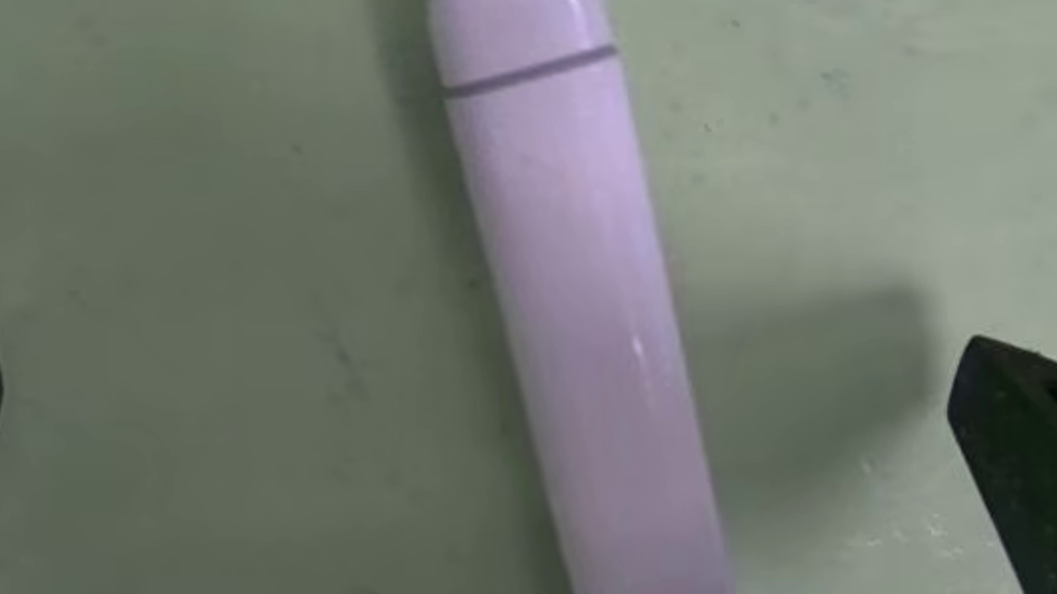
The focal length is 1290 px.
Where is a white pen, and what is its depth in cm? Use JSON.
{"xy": [603, 425], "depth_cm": 11.9}
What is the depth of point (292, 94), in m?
0.12
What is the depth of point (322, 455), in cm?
13.5
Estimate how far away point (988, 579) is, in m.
0.14
